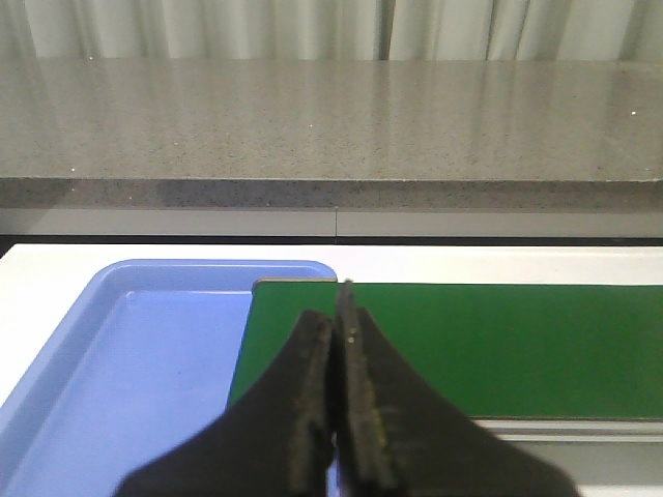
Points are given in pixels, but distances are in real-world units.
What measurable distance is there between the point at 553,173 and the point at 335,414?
0.586 m

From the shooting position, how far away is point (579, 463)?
0.372 meters

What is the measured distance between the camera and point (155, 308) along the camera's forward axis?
537mm

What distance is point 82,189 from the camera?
60.2 centimetres

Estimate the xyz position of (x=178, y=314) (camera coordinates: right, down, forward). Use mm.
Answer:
(-159, 89, 530)

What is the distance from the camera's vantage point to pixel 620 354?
0.390 m

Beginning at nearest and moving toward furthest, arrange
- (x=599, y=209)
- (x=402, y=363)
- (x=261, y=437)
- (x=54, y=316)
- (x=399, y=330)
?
(x=261, y=437)
(x=402, y=363)
(x=399, y=330)
(x=54, y=316)
(x=599, y=209)

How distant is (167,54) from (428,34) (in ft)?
1.784

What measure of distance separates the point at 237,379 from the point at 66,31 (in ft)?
3.233

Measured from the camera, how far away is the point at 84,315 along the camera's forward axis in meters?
0.489

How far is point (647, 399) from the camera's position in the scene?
0.356 m

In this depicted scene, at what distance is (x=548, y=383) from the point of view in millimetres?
369

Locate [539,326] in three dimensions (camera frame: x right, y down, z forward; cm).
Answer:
(16.8, 8.0, 41.8)

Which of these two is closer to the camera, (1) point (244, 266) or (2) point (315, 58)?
(1) point (244, 266)

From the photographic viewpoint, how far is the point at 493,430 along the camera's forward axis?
1.142 feet

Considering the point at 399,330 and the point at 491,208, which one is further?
the point at 491,208

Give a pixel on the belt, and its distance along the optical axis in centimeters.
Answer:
[466,342], 40.3 centimeters

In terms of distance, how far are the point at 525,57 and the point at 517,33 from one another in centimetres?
5.3

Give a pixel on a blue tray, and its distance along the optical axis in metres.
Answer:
[124,362], 0.471 metres
